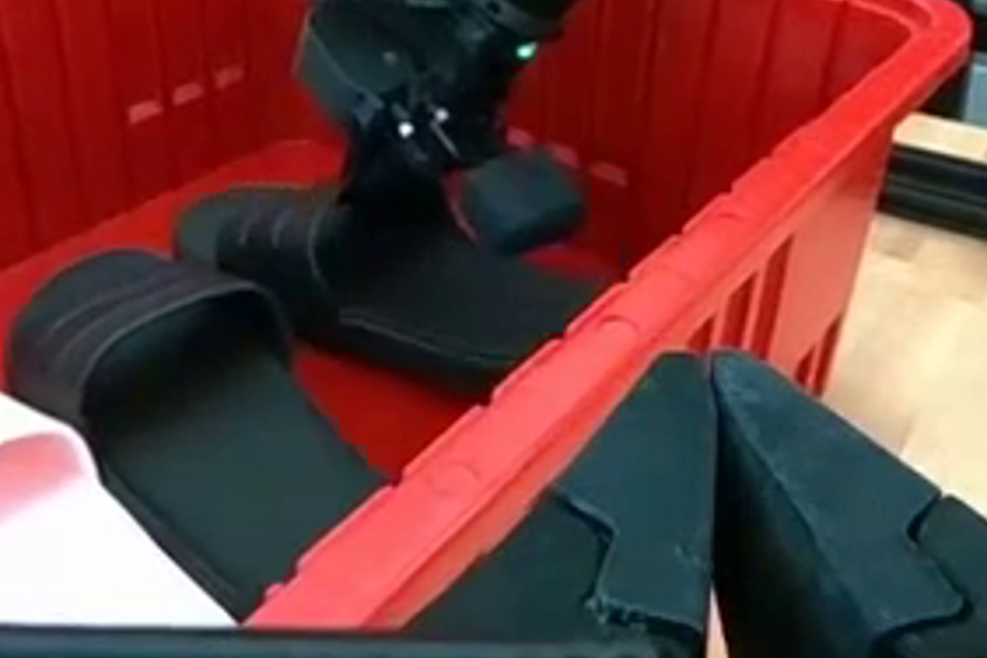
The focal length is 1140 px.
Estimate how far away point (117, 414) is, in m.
0.465
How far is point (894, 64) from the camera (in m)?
0.450
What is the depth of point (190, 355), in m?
0.493
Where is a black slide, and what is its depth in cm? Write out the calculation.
Position in the image: (148, 334)
Opposite edges: (109, 486), (281, 322)
Apparent span = √((281 - 109)² + (486 - 322)²) = 238 px
Real span ≈ 10.3 cm
Depth = focal length · real span / apparent span = 1140 · 10.3 / 238 = 49.3 cm
